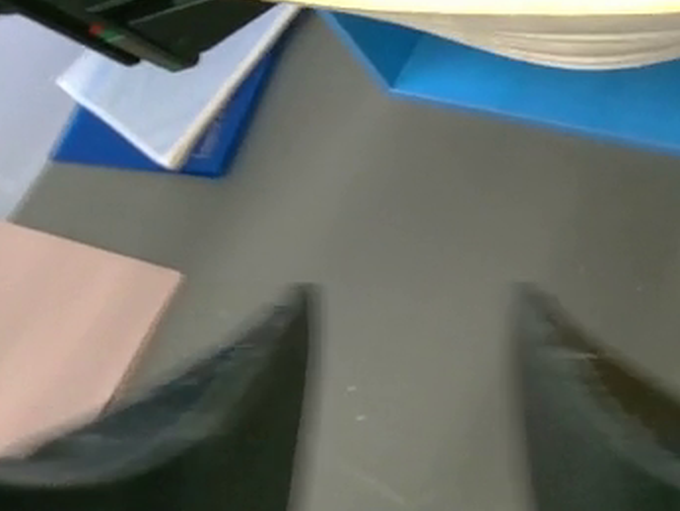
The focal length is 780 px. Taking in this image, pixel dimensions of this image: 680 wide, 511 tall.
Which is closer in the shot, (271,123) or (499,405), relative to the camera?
(499,405)

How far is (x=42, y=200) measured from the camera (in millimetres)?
764

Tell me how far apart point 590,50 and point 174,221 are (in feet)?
1.832

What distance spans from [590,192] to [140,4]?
345 millimetres

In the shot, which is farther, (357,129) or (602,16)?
(357,129)

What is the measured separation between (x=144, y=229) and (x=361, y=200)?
0.210 m

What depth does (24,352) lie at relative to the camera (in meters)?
0.672

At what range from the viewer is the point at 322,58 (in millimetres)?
645

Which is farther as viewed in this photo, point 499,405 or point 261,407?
point 499,405

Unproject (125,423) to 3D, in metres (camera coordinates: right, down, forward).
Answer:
(-0.022, 0.018, 0.086)

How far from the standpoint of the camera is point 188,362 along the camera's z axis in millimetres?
582

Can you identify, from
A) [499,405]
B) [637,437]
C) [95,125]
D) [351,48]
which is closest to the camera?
[637,437]

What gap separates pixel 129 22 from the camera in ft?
0.651

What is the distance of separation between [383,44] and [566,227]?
0.648 ft

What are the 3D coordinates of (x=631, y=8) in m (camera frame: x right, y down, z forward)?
(0.039, -0.033, 0.096)

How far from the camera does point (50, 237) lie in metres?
0.729

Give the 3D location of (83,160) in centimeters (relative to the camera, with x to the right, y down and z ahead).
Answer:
(-24.0, -9.1, 75.5)

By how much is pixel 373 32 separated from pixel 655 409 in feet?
1.623

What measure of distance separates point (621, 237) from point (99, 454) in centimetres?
41.6

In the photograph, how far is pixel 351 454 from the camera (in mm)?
481

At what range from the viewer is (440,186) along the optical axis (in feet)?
1.732

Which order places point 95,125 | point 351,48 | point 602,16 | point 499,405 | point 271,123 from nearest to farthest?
1. point 602,16
2. point 499,405
3. point 351,48
4. point 271,123
5. point 95,125

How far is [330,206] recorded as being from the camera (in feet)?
1.879
